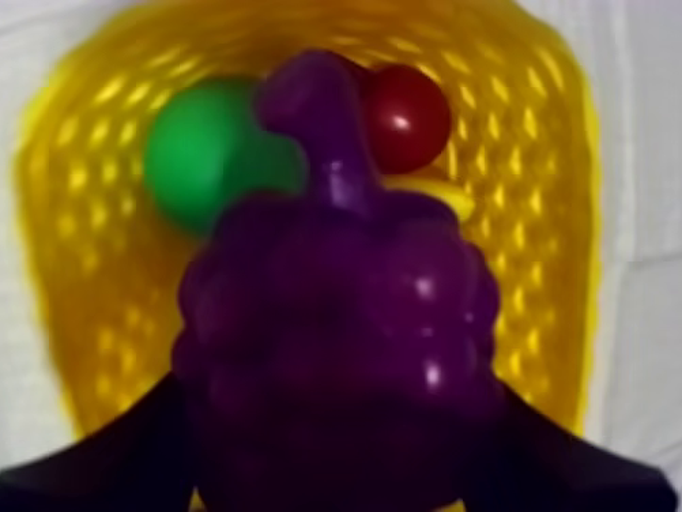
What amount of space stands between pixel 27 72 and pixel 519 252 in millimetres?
244

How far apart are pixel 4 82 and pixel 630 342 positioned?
1.274ft

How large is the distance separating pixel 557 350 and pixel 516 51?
113 mm

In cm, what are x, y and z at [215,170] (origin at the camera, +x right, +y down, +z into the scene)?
(-4.4, -3.0, 18.1)

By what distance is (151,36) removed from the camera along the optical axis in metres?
0.15

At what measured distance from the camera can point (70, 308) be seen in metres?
0.15

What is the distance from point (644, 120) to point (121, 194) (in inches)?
10.83

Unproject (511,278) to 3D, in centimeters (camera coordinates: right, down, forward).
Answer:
(7.2, 1.0, 21.7)

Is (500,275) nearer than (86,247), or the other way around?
(86,247)

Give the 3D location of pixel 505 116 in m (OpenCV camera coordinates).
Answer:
(0.065, -0.055, 0.197)

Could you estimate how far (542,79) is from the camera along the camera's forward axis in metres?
0.17

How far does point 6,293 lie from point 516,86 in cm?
26.2

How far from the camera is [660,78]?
0.26 meters

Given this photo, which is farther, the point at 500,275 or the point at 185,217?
the point at 500,275

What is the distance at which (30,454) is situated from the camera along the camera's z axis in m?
0.26

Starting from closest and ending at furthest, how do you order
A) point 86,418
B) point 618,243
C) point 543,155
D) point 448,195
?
point 86,418 → point 543,155 → point 448,195 → point 618,243

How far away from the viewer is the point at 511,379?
22.3 cm

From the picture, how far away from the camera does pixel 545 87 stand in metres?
0.17

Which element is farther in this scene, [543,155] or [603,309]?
[603,309]

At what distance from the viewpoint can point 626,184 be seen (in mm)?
271

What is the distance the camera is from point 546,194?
187 mm

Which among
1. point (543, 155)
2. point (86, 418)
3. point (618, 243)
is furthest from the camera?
point (618, 243)

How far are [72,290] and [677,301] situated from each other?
1.110ft
